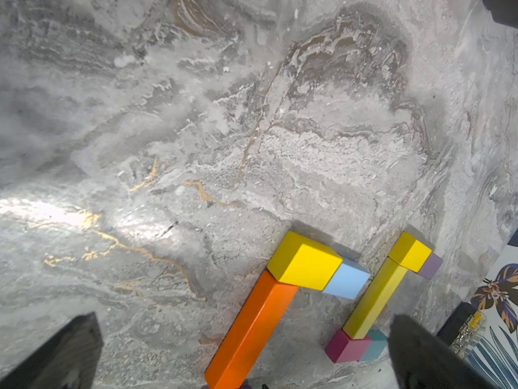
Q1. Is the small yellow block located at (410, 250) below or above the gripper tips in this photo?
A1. Above

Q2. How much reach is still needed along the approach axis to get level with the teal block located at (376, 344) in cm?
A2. 17.6

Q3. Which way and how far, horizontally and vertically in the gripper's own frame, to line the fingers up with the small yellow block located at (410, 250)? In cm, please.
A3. right by 17.1, then down by 13.2

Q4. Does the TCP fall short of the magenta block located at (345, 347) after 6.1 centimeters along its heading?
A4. Yes

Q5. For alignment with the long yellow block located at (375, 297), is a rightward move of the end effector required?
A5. Yes

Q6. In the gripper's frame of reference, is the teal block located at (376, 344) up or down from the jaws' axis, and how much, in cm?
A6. down by 26.6

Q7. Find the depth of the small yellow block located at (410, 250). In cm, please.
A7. 31.6

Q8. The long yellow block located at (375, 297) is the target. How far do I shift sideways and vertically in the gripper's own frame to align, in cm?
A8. right by 13.7, then down by 17.6

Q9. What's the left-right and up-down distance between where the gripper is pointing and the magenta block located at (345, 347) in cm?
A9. right by 10.7, then down by 22.1

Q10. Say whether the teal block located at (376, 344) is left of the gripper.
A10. No

